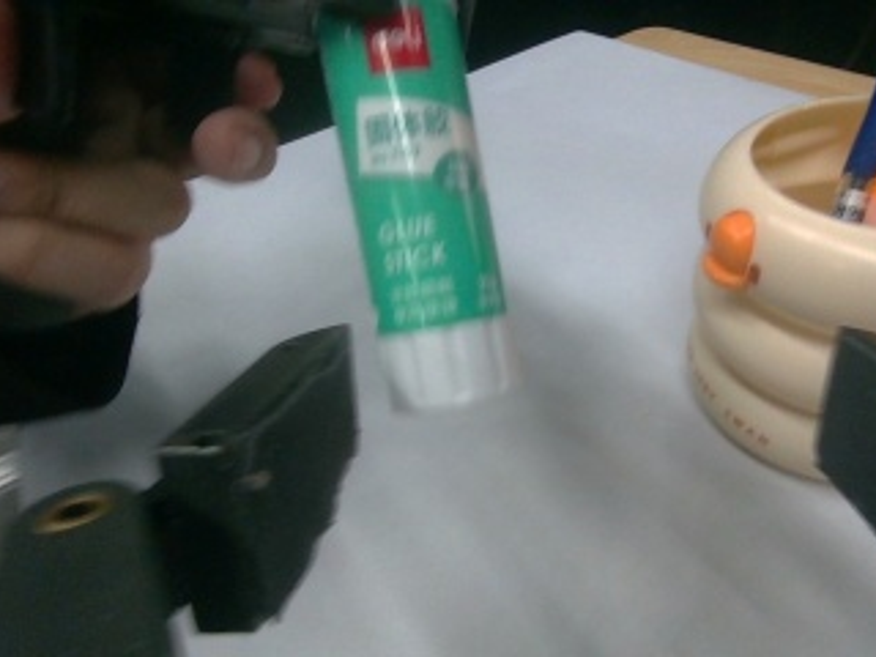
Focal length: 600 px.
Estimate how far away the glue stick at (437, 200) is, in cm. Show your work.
Real size ≈ 2.6 cm
Edge pixels: (357, 214), (486, 192)
Size in the image = √((486 - 357)² + (214 - 192)²) = 131 px
Distance from the camera = focal length · real size / size in the image = 600 · 2.6 / 131 = 11.9 cm
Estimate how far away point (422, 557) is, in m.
0.203
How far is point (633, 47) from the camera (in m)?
0.523
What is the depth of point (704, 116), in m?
0.413
